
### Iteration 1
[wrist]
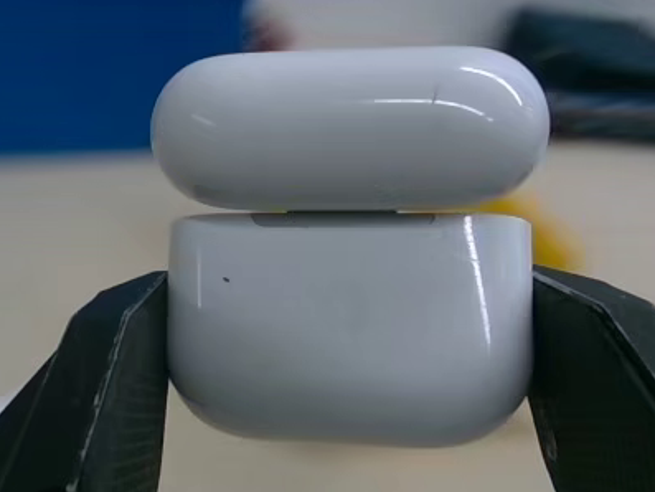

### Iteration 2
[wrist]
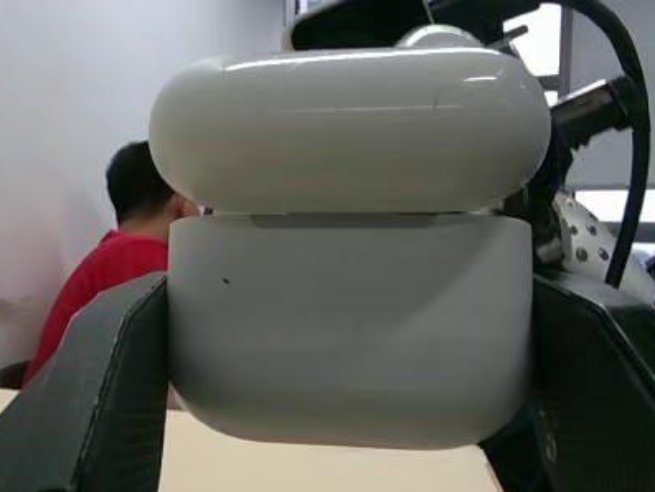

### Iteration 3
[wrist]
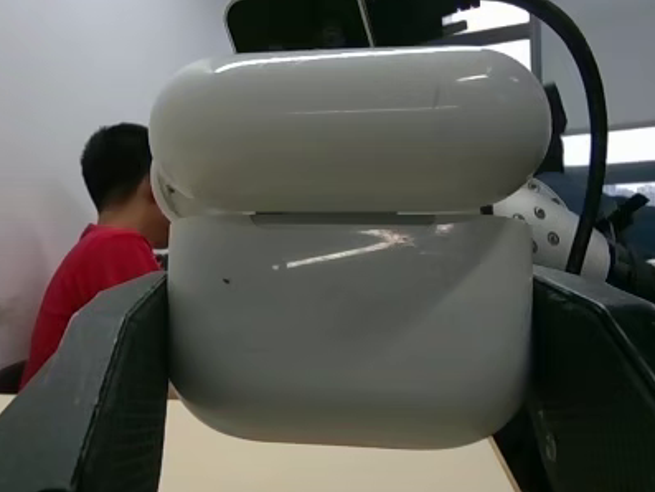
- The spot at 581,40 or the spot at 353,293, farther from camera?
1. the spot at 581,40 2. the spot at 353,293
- 1
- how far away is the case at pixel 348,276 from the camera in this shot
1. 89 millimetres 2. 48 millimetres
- 1
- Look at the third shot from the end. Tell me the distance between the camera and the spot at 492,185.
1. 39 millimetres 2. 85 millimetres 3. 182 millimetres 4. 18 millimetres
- 2
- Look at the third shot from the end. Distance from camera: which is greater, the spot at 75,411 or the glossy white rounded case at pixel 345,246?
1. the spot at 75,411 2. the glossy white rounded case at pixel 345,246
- 2
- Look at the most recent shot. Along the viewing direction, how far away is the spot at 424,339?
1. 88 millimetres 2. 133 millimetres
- 1
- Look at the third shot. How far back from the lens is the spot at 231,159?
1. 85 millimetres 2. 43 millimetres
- 1
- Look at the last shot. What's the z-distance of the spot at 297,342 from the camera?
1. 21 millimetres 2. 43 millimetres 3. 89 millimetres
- 3
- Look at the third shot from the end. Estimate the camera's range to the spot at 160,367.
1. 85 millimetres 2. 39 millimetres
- 1
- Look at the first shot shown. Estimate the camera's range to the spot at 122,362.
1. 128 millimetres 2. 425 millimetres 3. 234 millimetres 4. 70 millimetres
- 4
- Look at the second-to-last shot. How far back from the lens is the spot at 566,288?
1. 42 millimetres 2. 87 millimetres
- 2
